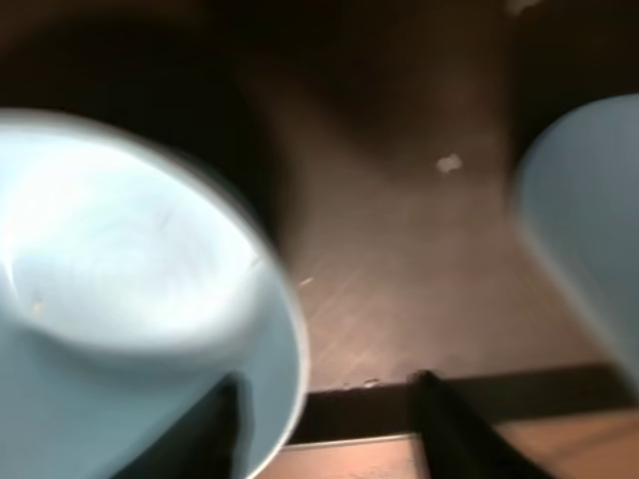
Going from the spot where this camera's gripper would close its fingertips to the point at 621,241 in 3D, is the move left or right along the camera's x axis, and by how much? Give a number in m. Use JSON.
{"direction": "right", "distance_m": 0.057}

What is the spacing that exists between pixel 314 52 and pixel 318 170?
0.116 ft

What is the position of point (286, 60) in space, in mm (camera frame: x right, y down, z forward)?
(-10, -53, 128)

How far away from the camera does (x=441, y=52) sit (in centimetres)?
12.8

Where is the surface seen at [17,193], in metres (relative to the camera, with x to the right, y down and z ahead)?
(-0.096, -0.015, 0.137)

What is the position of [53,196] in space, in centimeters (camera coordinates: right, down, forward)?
(-8.6, -1.4, 14.0)

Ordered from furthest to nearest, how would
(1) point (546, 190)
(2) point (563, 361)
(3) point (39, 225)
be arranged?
(2) point (563, 361) → (3) point (39, 225) → (1) point (546, 190)

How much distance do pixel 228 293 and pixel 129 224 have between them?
0.04 meters

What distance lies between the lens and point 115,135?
0.437 feet

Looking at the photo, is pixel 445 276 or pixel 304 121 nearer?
pixel 304 121

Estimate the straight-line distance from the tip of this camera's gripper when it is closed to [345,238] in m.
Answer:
0.06

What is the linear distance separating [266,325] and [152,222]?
0.05 metres

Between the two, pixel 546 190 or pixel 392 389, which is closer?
pixel 546 190

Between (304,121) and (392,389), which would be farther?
(392,389)

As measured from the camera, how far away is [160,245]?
147 mm

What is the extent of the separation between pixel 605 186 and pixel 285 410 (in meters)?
0.10

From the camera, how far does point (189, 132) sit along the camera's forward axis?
13.5cm

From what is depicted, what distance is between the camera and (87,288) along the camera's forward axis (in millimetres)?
152

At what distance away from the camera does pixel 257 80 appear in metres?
0.13

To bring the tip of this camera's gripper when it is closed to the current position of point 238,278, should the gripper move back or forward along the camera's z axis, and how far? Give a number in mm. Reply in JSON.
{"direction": "forward", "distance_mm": 57}

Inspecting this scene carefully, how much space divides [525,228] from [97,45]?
0.15 meters

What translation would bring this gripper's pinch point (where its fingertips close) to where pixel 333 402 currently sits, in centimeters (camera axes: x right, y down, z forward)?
(0.6, 3.2, 7.9)

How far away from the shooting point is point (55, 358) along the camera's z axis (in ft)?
0.52

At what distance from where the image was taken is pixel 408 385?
0.17 metres

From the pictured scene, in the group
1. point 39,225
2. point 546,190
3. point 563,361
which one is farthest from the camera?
point 563,361

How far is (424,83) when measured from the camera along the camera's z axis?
0.13 m

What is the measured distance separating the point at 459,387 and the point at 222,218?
11.4 cm
